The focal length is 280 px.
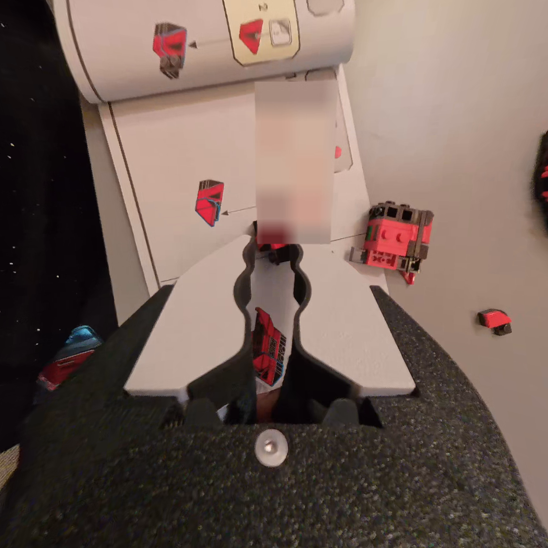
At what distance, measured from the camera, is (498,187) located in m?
0.159

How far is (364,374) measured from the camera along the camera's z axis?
0.068 meters

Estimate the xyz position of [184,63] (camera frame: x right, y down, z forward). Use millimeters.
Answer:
(-39, -94, 116)

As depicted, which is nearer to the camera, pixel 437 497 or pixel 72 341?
pixel 437 497

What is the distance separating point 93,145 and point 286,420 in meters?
0.176

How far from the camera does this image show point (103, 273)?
219 mm

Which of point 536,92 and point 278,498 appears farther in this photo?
point 536,92

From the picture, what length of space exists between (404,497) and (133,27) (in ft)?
0.567

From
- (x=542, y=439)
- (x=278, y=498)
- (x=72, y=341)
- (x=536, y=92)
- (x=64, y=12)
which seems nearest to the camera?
(x=278, y=498)

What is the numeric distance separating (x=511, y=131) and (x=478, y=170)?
3.1 centimetres

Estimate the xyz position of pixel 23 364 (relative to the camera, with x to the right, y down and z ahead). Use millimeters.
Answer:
(-155, 55, 177)

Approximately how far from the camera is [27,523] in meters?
0.047

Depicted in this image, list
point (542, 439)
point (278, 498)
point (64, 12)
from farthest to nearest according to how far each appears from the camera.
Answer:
1. point (542, 439)
2. point (64, 12)
3. point (278, 498)

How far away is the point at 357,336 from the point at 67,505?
66 millimetres

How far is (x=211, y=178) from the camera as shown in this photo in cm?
14.1

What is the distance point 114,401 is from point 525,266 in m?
0.215

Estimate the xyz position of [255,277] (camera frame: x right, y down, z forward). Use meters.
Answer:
(-0.010, 0.001, 0.150)

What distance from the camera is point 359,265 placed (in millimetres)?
154

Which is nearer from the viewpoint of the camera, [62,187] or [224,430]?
[224,430]

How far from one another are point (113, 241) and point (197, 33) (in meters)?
0.104

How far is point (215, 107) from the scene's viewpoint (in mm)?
137

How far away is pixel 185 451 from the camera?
0.169 ft

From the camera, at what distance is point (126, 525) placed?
1.73 inches
